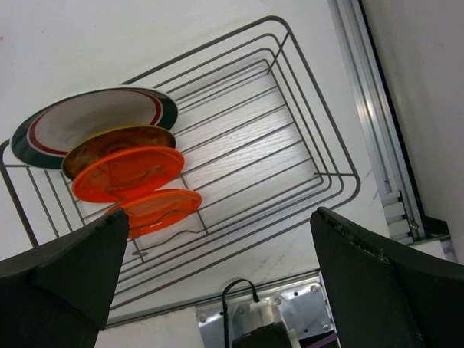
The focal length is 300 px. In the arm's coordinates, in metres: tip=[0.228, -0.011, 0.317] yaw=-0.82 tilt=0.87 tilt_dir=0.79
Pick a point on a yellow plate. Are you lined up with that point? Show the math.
Yellow plate: at (119, 139)
Where the gripper would land if it went straight down: (230, 187)
Offset right in the image ≈ -0.132 m
Offset up in the image ≈ 0.065 m
Image right, in the arm's axes = (cos(yaw), sin(yaw)) = (cos(-0.82), sin(-0.82)) = (0.682, -0.731)
Image up, in the arm's axes = (-sin(yaw), cos(yaw)) = (0.731, 0.682)
Move = offset right × image right + offset up × image up = -0.132 × (0.682, -0.731) + 0.065 × (0.731, 0.682) = (-0.043, 0.141) m
Target = tip + move = (0.228, -0.011) + (-0.043, 0.141) = (0.185, 0.130) m
Distance to move = √((-0.043)² + 0.141²) = 0.147 m
Lined up (within 0.02 m)? 0.147 ≥ 0.02, so no
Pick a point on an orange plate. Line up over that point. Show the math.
Orange plate: at (129, 173)
Where the gripper would land if it went straight down: (230, 187)
Offset right in the image ≈ -0.137 m
Offset up in the image ≈ 0.023 m
Image right, in the arm's axes = (cos(yaw), sin(yaw)) = (cos(-0.82), sin(-0.82)) = (0.682, -0.731)
Image up, in the arm's axes = (-sin(yaw), cos(yaw)) = (0.731, 0.682)
Move = offset right × image right + offset up × image up = -0.137 × (0.682, -0.731) + 0.023 × (0.731, 0.682) = (-0.077, 0.116) m
Target = tip + move = (0.228, -0.011) + (-0.077, 0.116) = (0.151, 0.105) m
Distance to move = √((-0.077)² + 0.116²) = 0.139 m
Lined up to begin with (within 0.02 m)? 0.139 ≥ 0.02, so no
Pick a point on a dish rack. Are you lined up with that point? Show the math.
Dish rack: at (261, 146)
Where the gripper would land if it went straight down: (230, 187)
Offset right in the image ≈ 0.049 m
Offset up in the image ≈ 0.063 m
Image right, in the arm's axes = (cos(yaw), sin(yaw)) = (cos(-0.82), sin(-0.82)) = (0.682, -0.731)
Image up, in the arm's axes = (-sin(yaw), cos(yaw)) = (0.731, 0.682)
Move = offset right × image right + offset up × image up = 0.049 × (0.682, -0.731) + 0.063 × (0.731, 0.682) = (0.079, 0.007) m
Target = tip + move = (0.228, -0.011) + (0.079, 0.007) = (0.307, -0.004) m
Distance to move = √(0.079² + 0.007²) = 0.079 m
Lined up (within 0.02 m)? 0.079 ≥ 0.02, so no
